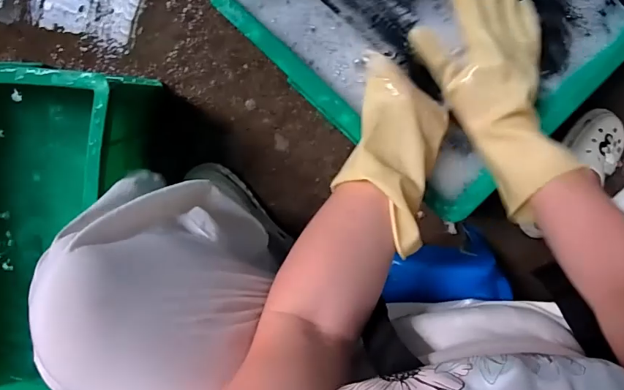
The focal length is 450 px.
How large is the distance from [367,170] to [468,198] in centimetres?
15.9

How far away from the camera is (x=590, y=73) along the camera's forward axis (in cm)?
44.1

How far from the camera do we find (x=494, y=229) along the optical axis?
0.66 meters

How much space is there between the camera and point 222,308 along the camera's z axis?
306 millimetres

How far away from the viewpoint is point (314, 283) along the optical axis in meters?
0.32

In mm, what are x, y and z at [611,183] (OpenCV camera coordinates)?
(518, -39, 666)

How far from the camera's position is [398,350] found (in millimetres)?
309

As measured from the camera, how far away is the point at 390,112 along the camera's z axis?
15.73 inches

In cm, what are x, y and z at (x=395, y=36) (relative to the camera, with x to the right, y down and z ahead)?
(7.6, -16.1, 42.7)

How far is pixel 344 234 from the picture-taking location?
1.111ft

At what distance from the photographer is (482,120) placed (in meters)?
0.41

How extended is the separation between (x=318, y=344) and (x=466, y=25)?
1.091 feet

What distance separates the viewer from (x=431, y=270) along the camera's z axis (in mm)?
519

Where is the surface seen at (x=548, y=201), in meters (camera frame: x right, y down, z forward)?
(0.209, 0.001, 0.364)
